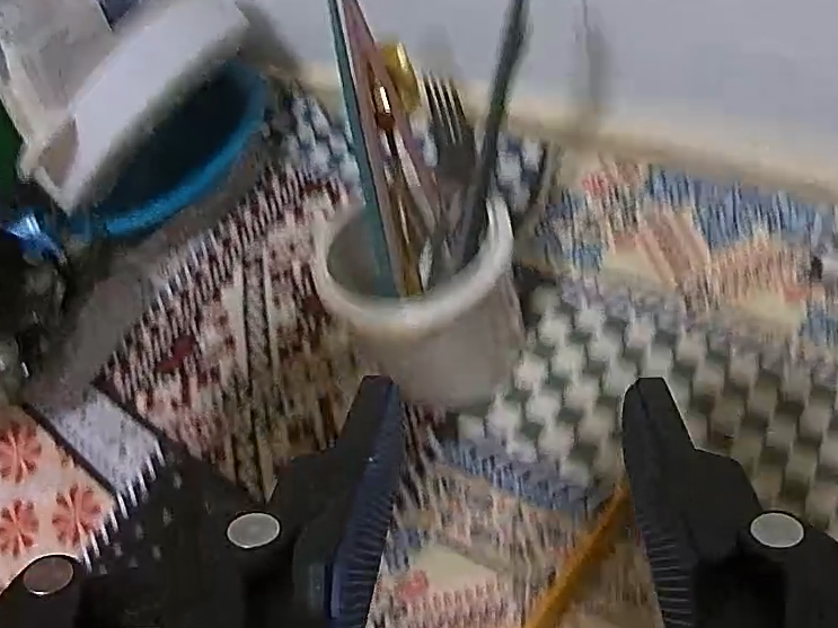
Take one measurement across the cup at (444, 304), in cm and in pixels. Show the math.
Actual span ≈ 8.7 cm
Endpoints: (327, 311), (517, 300)
Apparent span = √((517 - 327)² + (311 - 300)²) = 190 px
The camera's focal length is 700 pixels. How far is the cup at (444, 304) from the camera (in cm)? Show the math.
Distance = focal length · actual span / apparent span = 700 · 8.7 / 190 = 32.1 cm
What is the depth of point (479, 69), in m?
0.44
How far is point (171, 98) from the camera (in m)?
0.39
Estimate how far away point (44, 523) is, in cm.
32.7
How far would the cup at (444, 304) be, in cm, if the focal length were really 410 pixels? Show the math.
Distance = focal length · actual span / apparent span = 410 · 8.7 / 190 = 18.8 cm
